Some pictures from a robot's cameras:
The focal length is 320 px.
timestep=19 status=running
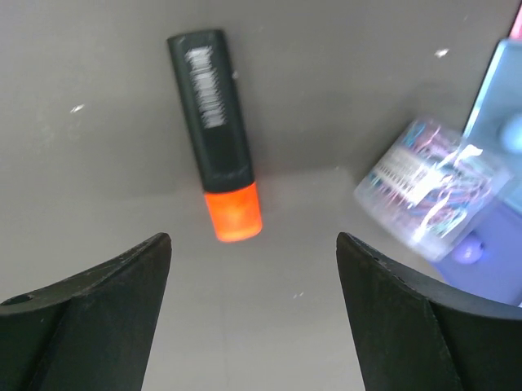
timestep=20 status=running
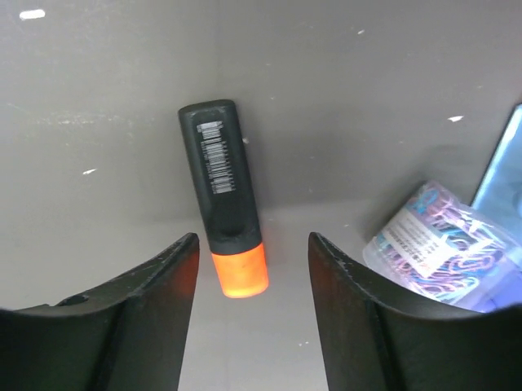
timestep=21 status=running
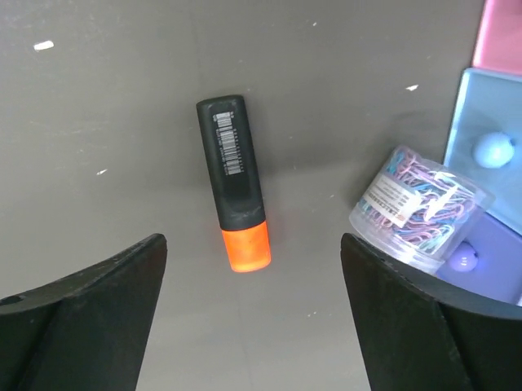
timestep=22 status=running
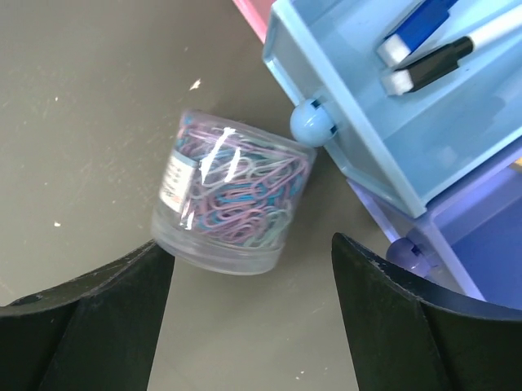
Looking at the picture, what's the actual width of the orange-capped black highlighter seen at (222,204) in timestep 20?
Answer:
I'd put it at 2.6 centimetres.
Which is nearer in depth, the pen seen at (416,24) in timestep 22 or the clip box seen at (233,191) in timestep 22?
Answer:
The clip box is nearer the lens.
